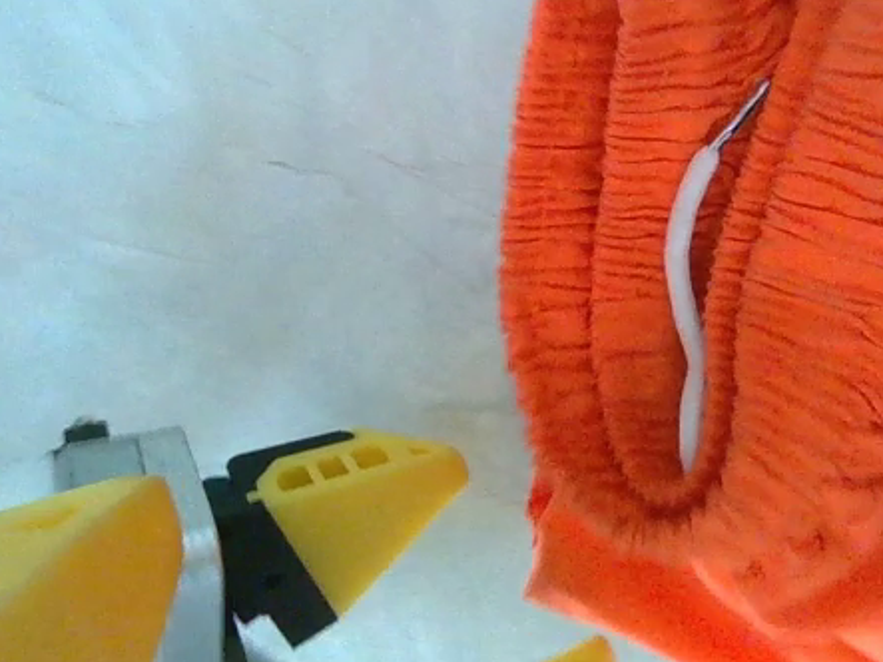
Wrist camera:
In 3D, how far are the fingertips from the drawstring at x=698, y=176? About 0.100 metres straight-line.
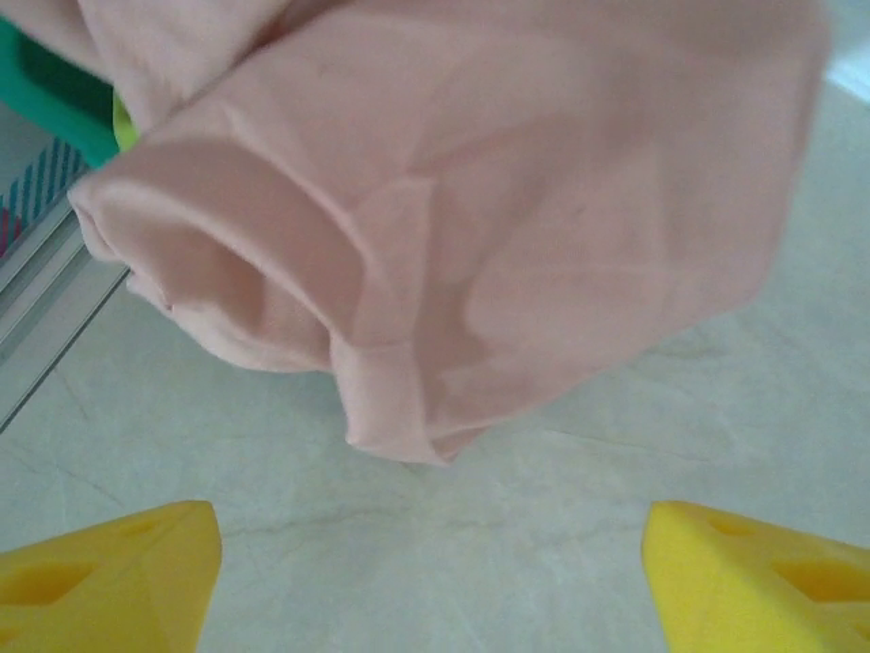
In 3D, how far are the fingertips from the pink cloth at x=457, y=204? About 0.067 metres straight-line.
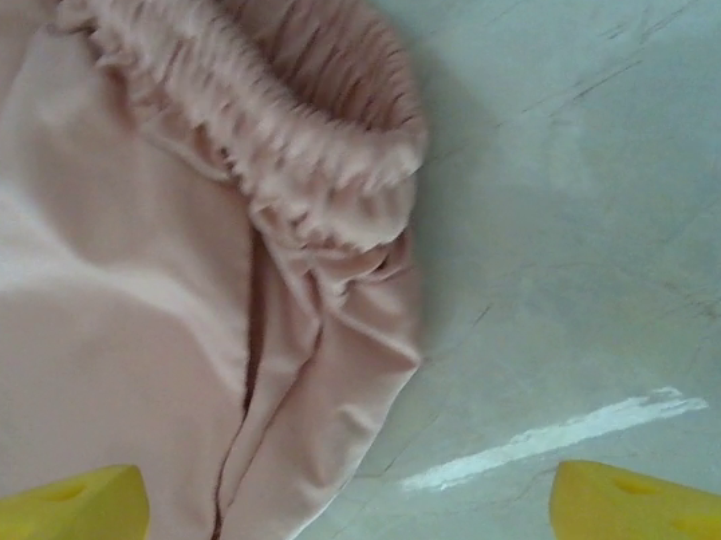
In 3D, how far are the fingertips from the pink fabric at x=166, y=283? About 0.072 metres straight-line.
